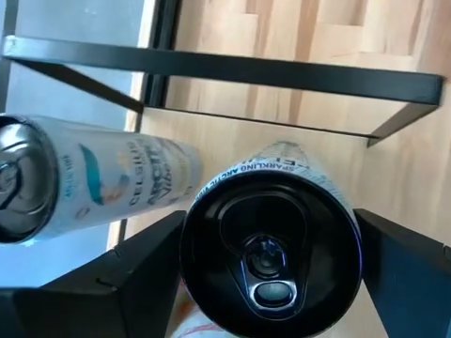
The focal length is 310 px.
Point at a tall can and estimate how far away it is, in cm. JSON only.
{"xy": [55, 176], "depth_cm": 11.7}
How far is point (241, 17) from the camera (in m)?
0.303
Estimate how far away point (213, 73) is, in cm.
12.2
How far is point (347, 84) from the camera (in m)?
0.110
